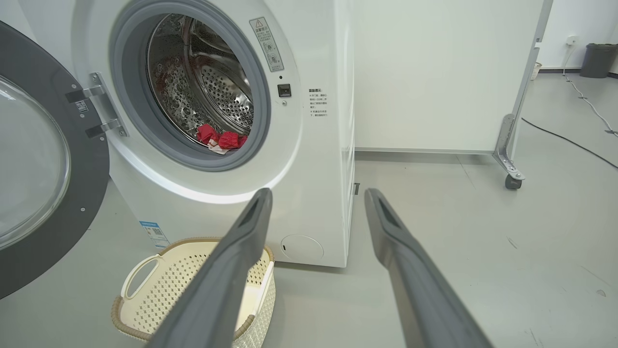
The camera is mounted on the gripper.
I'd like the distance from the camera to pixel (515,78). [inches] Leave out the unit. 28.3
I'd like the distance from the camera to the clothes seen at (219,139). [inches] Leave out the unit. 20.5
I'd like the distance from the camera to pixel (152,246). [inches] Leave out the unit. 28.1
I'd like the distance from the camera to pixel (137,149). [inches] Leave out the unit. 19.4
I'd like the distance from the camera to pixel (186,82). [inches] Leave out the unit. 27.5
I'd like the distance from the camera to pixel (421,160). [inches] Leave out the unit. 39.0
